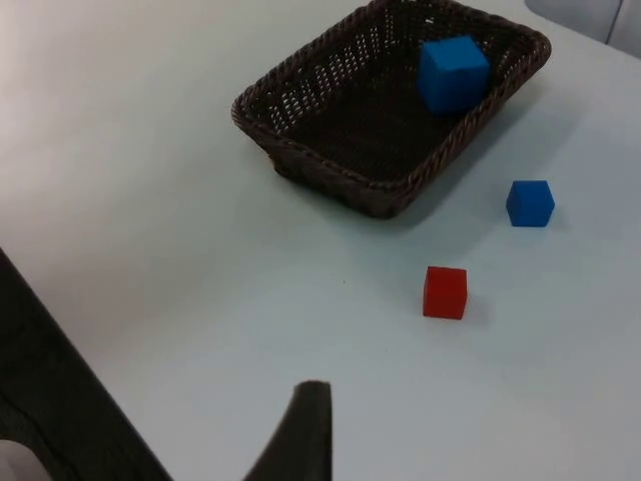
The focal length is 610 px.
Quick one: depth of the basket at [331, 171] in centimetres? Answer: 48.4 cm
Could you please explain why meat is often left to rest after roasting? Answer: Resting helps the meat keep more of its juices when it is cut.
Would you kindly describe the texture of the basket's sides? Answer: The sides have a woven, wicker-like texture.
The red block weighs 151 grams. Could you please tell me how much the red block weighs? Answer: 151 grams
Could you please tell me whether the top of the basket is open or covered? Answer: Open at the top
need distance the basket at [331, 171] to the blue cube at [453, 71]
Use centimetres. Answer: 18.4 cm
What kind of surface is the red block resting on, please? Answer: It is resting on a plain, smooth, pale surface.
